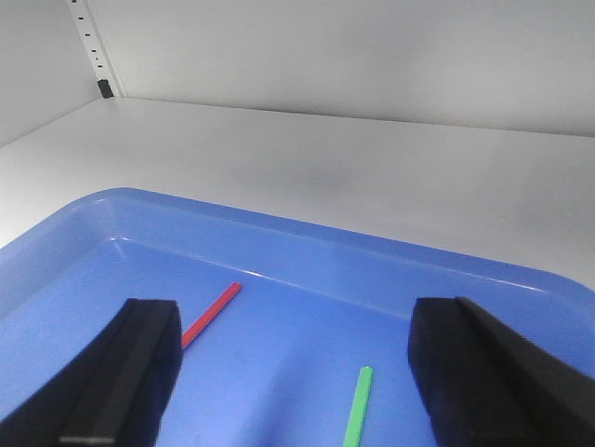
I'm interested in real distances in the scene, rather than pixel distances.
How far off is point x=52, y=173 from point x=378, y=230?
approx. 324 mm
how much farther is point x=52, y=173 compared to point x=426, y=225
approx. 154 mm
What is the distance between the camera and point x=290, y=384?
approx. 206 mm
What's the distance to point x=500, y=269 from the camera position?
approx. 208 mm
